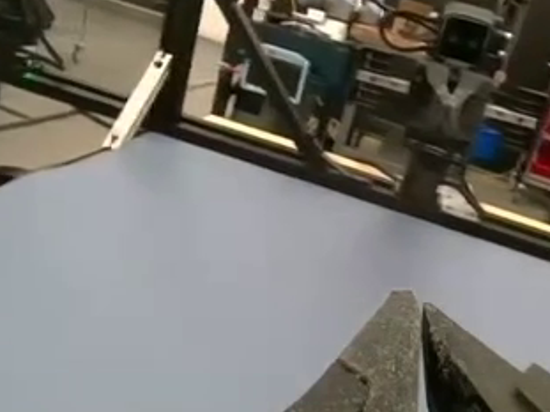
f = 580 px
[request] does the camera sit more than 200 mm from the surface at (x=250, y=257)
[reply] yes
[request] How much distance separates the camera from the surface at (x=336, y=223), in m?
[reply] 0.615 m
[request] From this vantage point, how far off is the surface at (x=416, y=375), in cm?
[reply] 7.1 cm
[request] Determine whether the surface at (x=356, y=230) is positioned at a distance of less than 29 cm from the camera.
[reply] no
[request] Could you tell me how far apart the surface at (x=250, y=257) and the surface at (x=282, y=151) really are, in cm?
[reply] 27.7 cm
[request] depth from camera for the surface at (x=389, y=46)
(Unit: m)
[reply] 0.532 m
